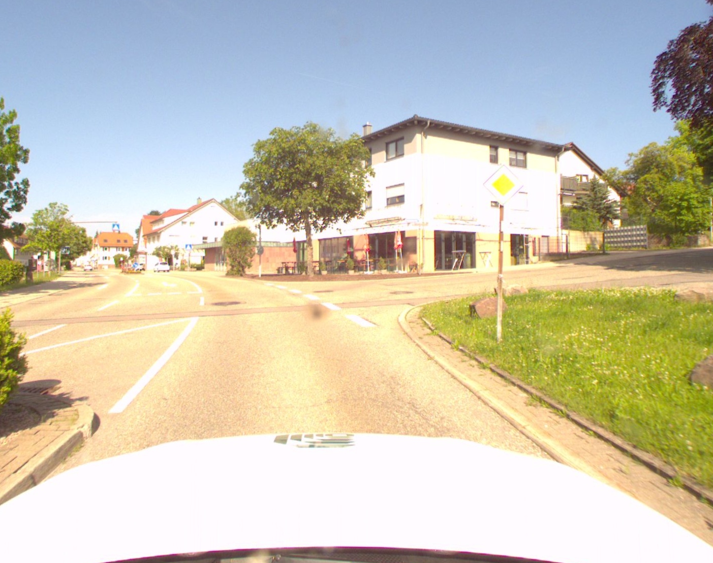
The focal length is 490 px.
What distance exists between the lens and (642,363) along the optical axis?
5528 millimetres

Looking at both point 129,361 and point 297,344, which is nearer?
point 129,361

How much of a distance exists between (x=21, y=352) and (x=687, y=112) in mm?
22290

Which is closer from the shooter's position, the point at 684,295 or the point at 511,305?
the point at 684,295

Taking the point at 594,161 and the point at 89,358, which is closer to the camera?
the point at 89,358

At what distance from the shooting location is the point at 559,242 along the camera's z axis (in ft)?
121

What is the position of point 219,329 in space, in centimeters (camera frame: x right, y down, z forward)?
(-291, 98, 1016)

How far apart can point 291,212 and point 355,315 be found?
15.5 metres

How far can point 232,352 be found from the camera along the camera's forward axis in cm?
773

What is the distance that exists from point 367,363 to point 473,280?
15443 millimetres

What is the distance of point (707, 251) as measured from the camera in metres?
30.2

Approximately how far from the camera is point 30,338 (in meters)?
3.92

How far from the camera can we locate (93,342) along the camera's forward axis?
28.5 feet

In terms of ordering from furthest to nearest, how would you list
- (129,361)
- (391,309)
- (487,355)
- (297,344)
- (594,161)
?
(594,161)
(391,309)
(297,344)
(129,361)
(487,355)

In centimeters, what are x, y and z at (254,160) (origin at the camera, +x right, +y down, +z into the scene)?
(-547, -633, 2528)

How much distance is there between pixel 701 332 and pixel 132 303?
15.2m

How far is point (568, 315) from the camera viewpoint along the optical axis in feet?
29.4

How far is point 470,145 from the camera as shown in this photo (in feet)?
104

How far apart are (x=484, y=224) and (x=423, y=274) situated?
30.4 feet

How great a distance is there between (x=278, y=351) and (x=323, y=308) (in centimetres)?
600

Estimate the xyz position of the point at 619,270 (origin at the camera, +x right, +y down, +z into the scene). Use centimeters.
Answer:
(1074, -54, 2173)

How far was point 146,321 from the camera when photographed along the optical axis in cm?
1160

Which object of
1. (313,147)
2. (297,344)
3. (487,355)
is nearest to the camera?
(487,355)
